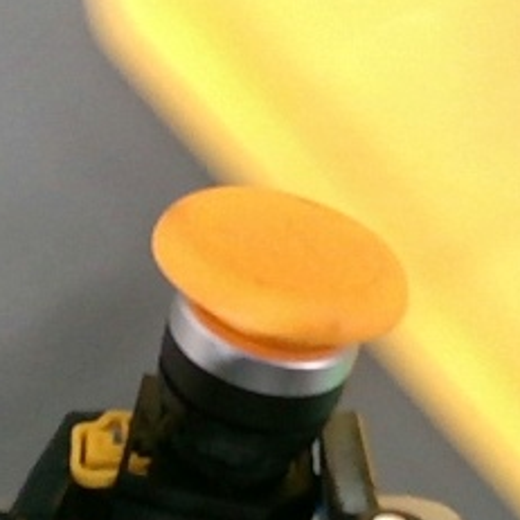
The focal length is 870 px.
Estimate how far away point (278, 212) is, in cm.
14.1
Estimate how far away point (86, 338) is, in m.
0.36
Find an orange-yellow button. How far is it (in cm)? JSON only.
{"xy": [275, 269], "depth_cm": 12.7}
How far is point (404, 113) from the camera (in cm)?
32.6
